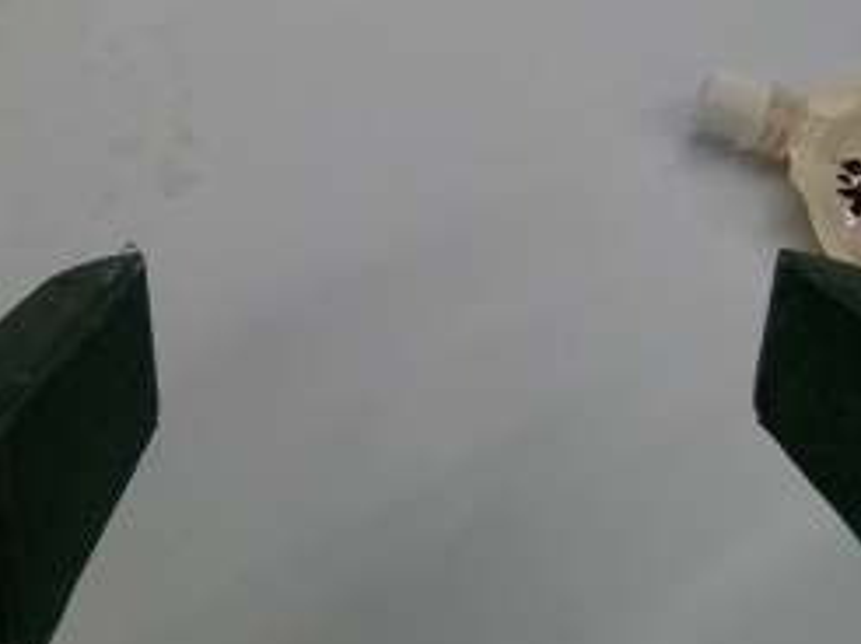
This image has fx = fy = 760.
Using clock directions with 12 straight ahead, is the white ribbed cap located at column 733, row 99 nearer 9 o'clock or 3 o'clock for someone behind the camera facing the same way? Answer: 3 o'clock
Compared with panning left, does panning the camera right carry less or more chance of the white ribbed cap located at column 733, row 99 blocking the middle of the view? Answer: More
